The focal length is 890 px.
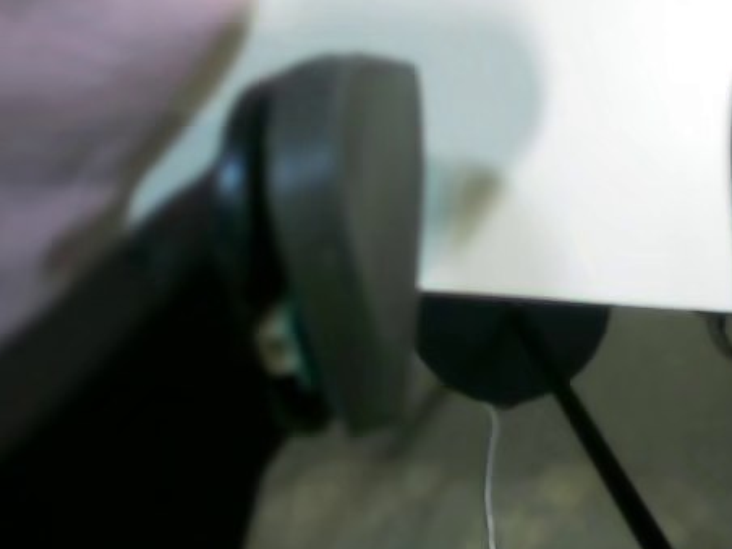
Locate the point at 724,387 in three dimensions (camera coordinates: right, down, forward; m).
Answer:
(0.421, 0.137, 0.997)

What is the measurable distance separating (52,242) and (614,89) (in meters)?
0.087

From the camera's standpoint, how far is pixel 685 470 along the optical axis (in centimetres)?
103.5

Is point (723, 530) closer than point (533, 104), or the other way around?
point (533, 104)

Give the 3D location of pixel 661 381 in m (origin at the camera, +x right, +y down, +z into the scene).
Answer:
(0.339, 0.125, 0.989)

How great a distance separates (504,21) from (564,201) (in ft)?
0.106

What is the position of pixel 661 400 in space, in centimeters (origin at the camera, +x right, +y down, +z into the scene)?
(34.2, 14.9, 99.9)

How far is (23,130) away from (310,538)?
0.952 meters

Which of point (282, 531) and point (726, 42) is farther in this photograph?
point (282, 531)

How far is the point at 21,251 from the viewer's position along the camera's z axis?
13.9 cm

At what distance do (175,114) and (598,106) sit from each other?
65 mm

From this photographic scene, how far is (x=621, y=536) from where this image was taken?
1.083 metres

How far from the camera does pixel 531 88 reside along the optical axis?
14.0cm

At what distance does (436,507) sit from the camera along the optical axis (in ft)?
3.414

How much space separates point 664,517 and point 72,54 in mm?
1061

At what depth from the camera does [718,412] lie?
3.310ft

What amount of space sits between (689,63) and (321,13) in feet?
0.198

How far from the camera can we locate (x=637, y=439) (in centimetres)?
101.6

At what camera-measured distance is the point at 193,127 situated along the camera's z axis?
0.139 metres

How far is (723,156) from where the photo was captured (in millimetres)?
146
